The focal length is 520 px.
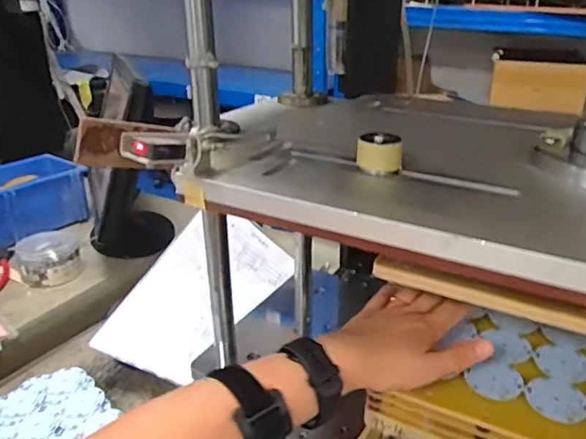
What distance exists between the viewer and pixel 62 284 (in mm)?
924

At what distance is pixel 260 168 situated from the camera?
0.413 metres

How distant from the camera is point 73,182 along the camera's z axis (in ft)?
3.677

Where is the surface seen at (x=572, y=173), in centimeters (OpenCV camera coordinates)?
(22.0, -3.6, 39.8)

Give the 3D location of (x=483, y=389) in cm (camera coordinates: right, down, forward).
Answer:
(15.7, 14.0, 42.1)

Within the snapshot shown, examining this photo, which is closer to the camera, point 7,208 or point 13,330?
point 13,330

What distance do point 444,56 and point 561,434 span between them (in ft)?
6.186

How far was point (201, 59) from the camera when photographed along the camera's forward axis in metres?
0.464

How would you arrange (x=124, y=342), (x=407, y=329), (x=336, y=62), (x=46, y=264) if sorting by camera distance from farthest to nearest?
1. (x=46, y=264)
2. (x=336, y=62)
3. (x=124, y=342)
4. (x=407, y=329)

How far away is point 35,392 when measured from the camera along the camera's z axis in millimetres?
634

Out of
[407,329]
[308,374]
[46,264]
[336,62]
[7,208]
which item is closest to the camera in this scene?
[308,374]

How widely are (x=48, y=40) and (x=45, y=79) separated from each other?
9.2 cm

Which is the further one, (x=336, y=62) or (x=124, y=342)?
(x=336, y=62)

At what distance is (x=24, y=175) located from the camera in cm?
112.9

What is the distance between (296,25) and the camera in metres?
0.602

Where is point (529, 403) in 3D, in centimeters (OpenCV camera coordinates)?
(18.9, 14.7, 40.5)

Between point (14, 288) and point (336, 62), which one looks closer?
point (336, 62)

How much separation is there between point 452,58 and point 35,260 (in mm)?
1714

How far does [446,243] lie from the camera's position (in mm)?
306

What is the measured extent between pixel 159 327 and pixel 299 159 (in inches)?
14.73

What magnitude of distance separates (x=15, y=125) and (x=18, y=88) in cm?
9.1

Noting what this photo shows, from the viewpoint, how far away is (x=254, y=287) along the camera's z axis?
76.0cm

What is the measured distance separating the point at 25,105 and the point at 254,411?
1.161 m
